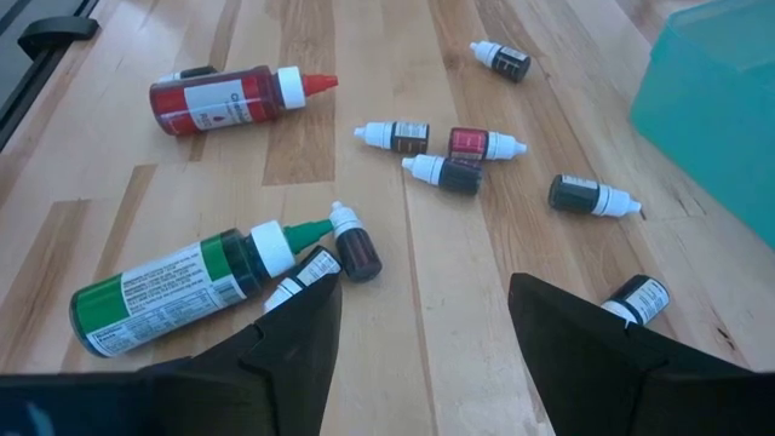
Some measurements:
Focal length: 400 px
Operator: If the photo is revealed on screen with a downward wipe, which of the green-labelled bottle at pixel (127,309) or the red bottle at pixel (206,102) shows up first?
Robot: The red bottle
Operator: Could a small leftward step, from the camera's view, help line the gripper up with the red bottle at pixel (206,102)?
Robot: Yes
